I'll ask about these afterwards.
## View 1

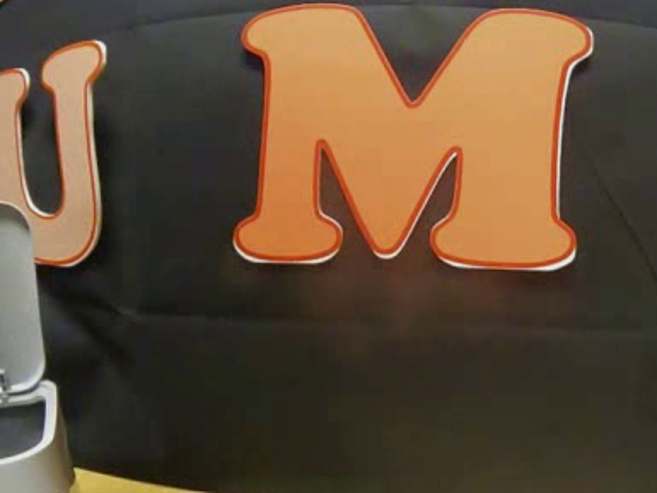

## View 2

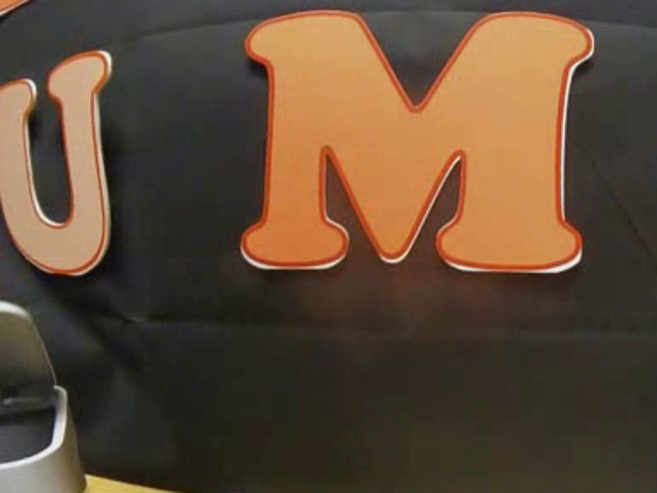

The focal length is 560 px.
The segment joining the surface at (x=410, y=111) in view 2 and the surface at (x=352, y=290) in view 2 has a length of 8.6 inches.
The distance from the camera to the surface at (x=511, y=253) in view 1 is 20.6 inches.
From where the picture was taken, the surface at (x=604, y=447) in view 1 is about 21.4 inches away.
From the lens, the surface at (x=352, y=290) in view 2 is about 22.8 inches away.
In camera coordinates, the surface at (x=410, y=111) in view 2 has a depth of 20.8 inches.
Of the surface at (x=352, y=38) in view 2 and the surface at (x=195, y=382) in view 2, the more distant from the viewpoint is the surface at (x=195, y=382) in view 2.
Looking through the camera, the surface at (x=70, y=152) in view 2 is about 25.2 inches away.
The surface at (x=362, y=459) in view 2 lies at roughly 24.4 inches from the camera.
